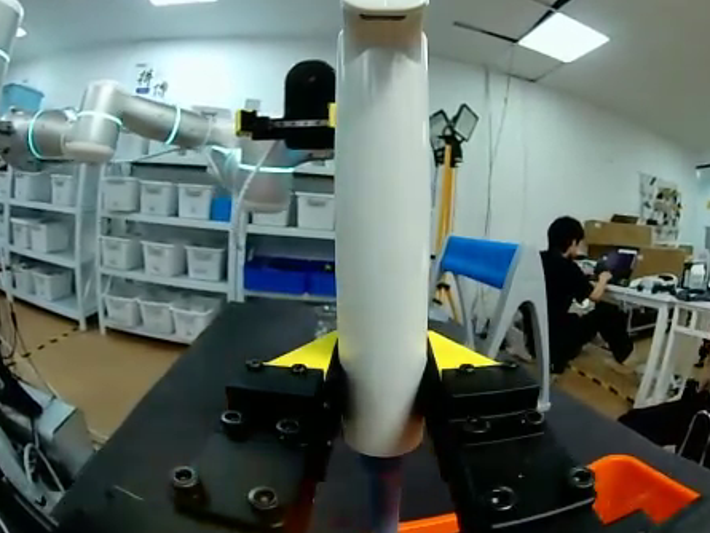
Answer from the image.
Tell me the distance from the viewpoint to the pipette at column 383, row 224.
A) 8 centimetres
B) 13 centimetres
C) 5 centimetres
D) 3 centimetres
A
From where this photo was taken, how far away is the surface at column 361, row 185?
A) 2 centimetres
B) 1 centimetre
C) 7 centimetres
D) 3 centimetres
C
What distance separates the surface at column 549, row 74 from the camera?
A) 250 centimetres
B) 350 centimetres
A
Please tell me the depth of the surface at column 643, row 398 as seen from the camera.
A) 128 centimetres
B) 46 centimetres
C) 76 centimetres
D) 27 centimetres
A
How far into the scene is the surface at column 645, row 319, counting from the camera?
A) 62 centimetres
B) 123 centimetres
C) 244 centimetres
D) 31 centimetres
C
From the camera, how far is the surface at column 142, row 383?
A) 164 centimetres
B) 304 centimetres
C) 89 centimetres
A
The surface at column 632, row 90 vs the surface at column 222, row 375, which is nearer the lens?
A) the surface at column 632, row 90
B) the surface at column 222, row 375
B
